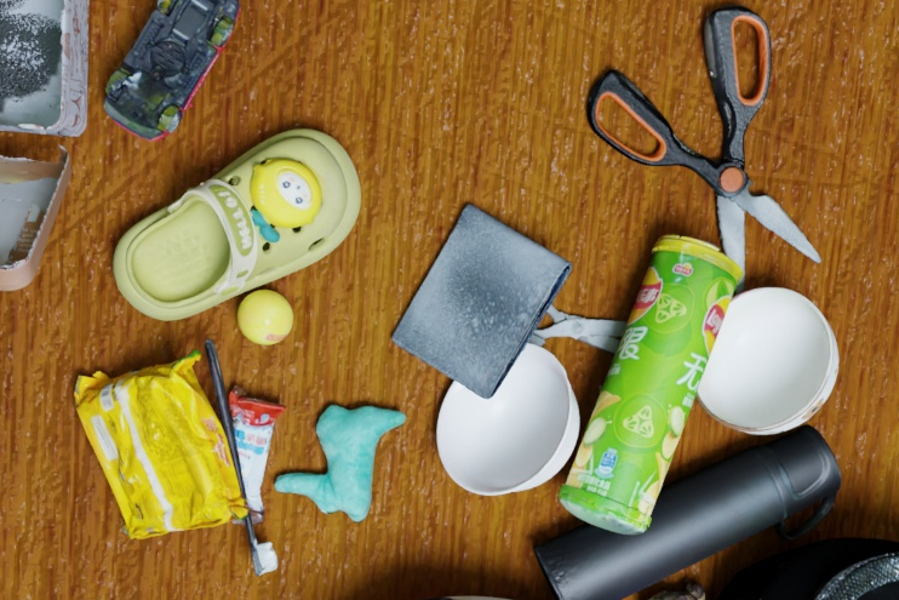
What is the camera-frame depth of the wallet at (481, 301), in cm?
82.9
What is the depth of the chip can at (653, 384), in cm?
83.3
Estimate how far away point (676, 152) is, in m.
0.849
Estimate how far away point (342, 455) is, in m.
0.834
